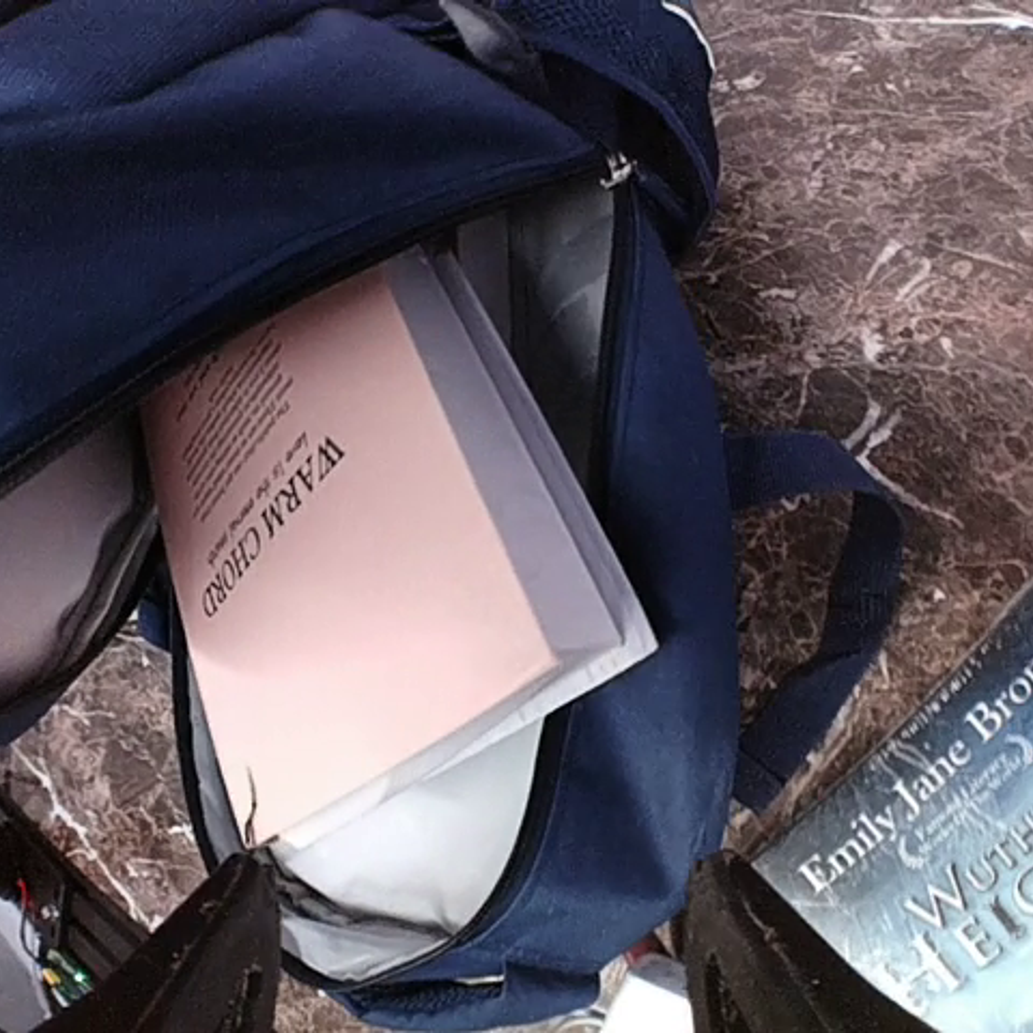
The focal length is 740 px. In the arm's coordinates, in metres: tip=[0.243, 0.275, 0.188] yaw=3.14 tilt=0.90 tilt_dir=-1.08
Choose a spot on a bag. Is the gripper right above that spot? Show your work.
Bag: pixel (72, 192)
Going straight down, the gripper lands at: (703, 813)
Gap right in the picture ≈ -0.026 m
Gap up in the picture ≈ 0.089 m
Picture right, in the arm's axes = (cos(yaw), sin(yaw)) = (cos(3.14), sin(3.14)) = (-1.000, 0.002)
Picture up, in the arm's axes = (-sin(yaw), cos(yaw)) = (-0.002, -1.000)
Move = gap right × picture right + gap up × picture up = -0.026 × (-1.000, 0.002) + 0.089 × (-0.002, -1.000) = (0.026, -0.089) m
New position = tip + move = (0.243, 0.275) + (0.026, -0.089) = (0.269, 0.186) m
Length of the move = √(0.026² + (-0.089)²) = 0.093 m
Lined up (within 0.02 m)? 0.093 ≥ 0.02, so no
